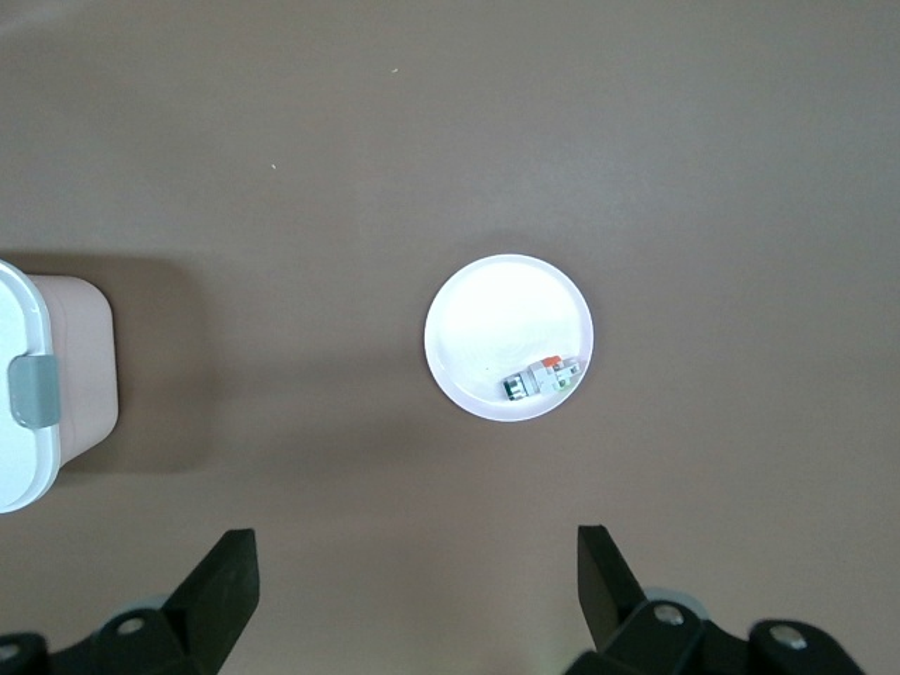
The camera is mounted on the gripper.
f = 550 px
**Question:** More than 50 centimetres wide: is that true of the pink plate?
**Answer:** Nope

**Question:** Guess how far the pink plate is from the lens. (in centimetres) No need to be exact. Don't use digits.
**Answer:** Sixty-one centimetres

